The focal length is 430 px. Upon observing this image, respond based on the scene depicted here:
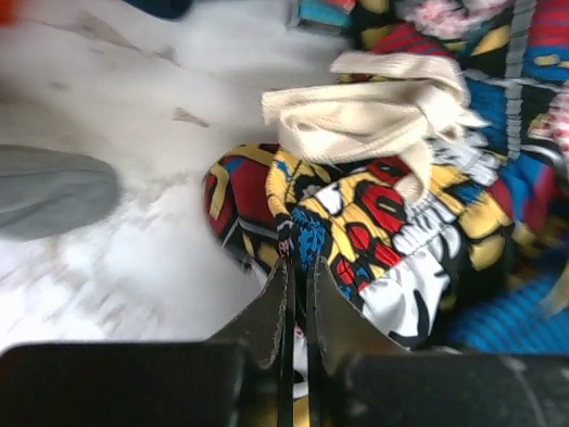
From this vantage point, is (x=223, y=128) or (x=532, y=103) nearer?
(x=532, y=103)

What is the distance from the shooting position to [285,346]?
7.8 centimetres

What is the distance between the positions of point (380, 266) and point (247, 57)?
143mm

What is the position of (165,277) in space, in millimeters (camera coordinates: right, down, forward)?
(-66, 36, 243)

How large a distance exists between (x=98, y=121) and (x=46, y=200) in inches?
2.38

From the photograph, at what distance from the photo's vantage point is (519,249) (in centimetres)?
18.2

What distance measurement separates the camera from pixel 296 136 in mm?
169

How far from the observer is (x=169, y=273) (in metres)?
0.243

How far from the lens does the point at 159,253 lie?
24.2cm

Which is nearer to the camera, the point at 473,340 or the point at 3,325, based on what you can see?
the point at 473,340

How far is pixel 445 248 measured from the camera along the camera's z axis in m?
0.169

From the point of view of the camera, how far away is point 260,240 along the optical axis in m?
0.196

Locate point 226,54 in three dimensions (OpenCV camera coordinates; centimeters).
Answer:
(-3.2, -8.8, 23.7)

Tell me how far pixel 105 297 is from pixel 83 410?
8.96 inches

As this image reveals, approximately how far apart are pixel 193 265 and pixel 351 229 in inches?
4.41

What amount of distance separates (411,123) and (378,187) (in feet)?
0.093

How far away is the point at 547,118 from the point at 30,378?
0.199 metres

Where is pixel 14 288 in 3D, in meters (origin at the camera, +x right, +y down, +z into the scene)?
(-0.147, 0.041, 0.238)

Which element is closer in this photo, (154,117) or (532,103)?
(532,103)

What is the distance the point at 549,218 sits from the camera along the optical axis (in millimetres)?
183

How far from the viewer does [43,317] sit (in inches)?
9.45
